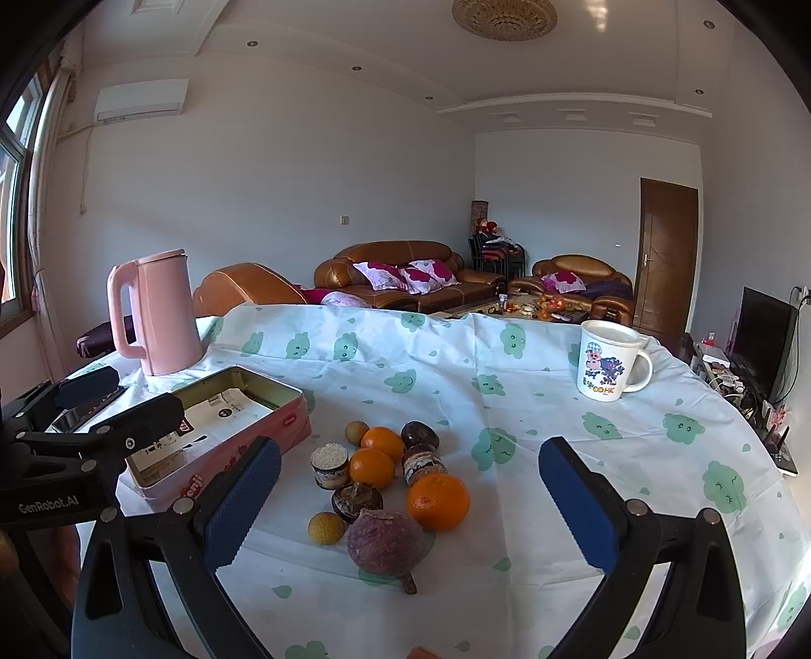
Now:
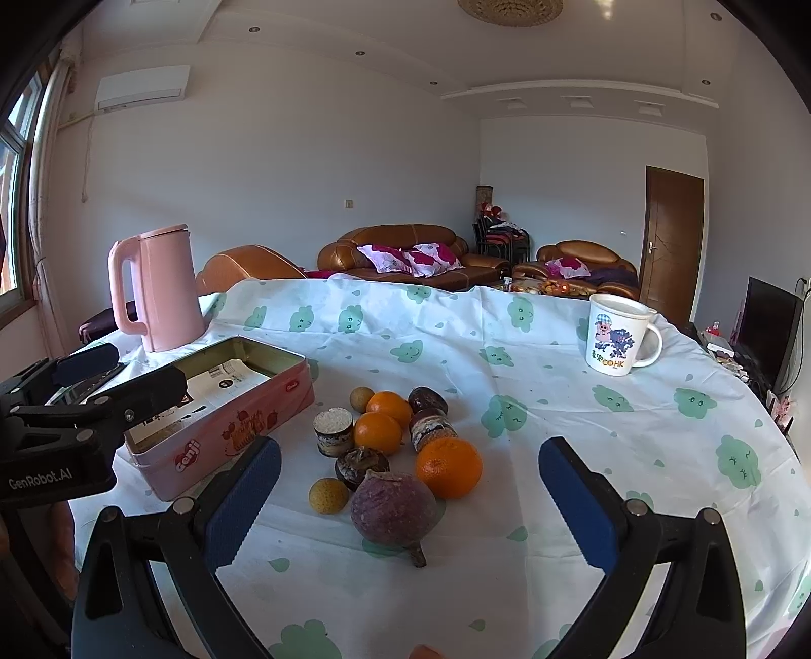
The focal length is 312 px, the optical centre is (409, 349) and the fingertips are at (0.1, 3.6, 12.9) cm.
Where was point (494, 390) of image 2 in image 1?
[484, 421]
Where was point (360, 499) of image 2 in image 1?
[355, 535]
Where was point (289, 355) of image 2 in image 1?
[286, 388]
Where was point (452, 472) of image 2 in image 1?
[441, 508]
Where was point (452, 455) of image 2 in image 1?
[441, 492]
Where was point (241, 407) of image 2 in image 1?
[241, 442]
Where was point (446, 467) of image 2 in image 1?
[435, 504]
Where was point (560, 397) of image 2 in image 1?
[550, 426]
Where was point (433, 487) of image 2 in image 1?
[422, 523]
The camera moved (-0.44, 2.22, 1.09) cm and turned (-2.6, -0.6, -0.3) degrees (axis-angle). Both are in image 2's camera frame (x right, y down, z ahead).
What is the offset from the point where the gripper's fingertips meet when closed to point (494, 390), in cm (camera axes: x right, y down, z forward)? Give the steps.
In image 1: (484, 421)
Lens distortion: too large to triangulate
Estimated depth ≈ 32.2 cm
Right of the camera ≈ 9.1 cm
Down from the camera ≈ 4.3 cm
Offset = (right, down, depth) - fingertips = (9.1, 4.3, 32.2) - (0.1, 3.6, 12.9) = (9.0, 0.7, 19.3) cm
Between the fingers? no
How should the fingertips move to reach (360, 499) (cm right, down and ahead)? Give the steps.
In image 1: (355, 535)
Lens distortion: too large to triangulate
Estimated depth ≈ 15.7 cm
Right of the camera ≈ -2.7 cm
Down from the camera ≈ 8.3 cm
Offset = (right, down, depth) - fingertips = (-2.7, 8.3, 15.7) - (0.1, 3.6, 12.9) = (-2.8, 4.7, 2.8) cm
Between the fingers? no
